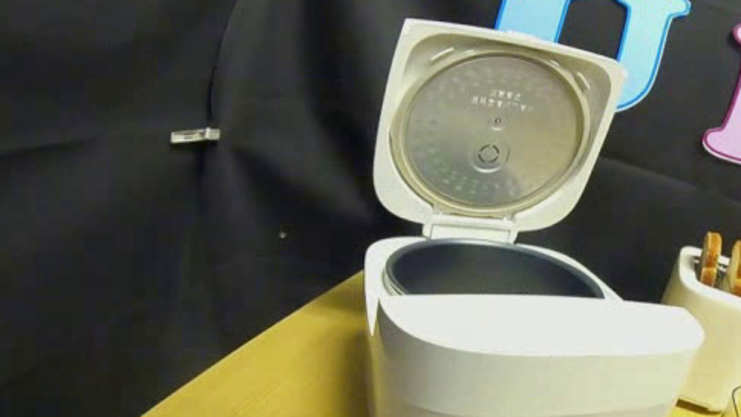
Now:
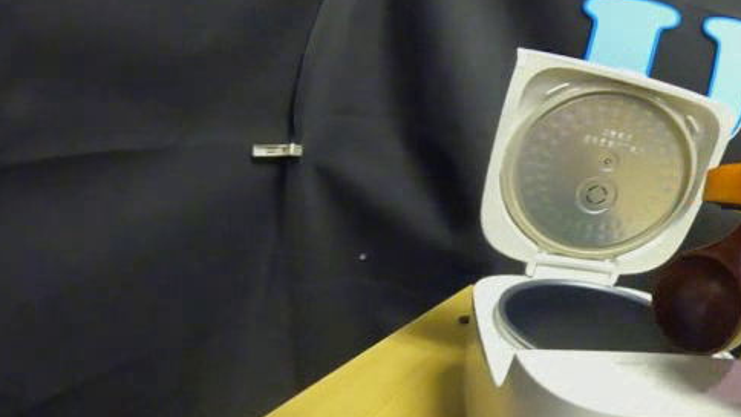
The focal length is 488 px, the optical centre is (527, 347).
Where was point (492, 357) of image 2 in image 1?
[369, 309]
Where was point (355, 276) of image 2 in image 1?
[275, 255]
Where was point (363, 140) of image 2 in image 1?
[279, 121]
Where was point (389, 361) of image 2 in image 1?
[298, 331]
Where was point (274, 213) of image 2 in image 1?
[195, 198]
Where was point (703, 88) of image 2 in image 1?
[611, 51]
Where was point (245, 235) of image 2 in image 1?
[166, 220]
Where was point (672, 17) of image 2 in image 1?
out of view
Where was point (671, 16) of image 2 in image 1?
out of view
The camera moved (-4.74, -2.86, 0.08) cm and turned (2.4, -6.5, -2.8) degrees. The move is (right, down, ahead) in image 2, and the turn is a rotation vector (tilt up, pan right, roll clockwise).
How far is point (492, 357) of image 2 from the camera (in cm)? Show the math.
Same point in image 1: (369, 309)
Lens distortion: small
Corrected for the turn = (369, 309) rotated by (-2.4, 6.5, 2.8) degrees = (430, 324)
Disparity in x = 430 - 492 = -62 px
Pixels from centre = 430 - 527 = -97 px
Depth = (focal length × move right - pixels from centre × move ahead) / disparity = (488 × (-4.74) - (-97) × 0.08) / (-62) = (-2313.12 - (-7.76)) / (-62) = -2305.36 / (-62) = 37.2 cm
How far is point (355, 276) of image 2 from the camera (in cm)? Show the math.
Same point in image 1: (275, 255)
Lens distortion: too large to triangulate
Estimated depth ≈ 90.3 cm
